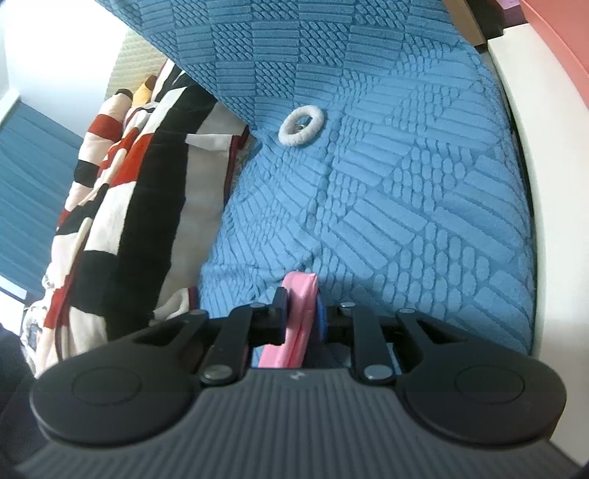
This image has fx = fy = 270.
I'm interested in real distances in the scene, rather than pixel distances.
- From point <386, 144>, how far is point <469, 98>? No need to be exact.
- 9 cm
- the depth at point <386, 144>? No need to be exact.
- 22 cm
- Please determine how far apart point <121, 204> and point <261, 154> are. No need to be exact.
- 22 cm
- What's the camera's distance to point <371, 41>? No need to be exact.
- 24 cm
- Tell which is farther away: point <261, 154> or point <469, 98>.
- point <261, 154>
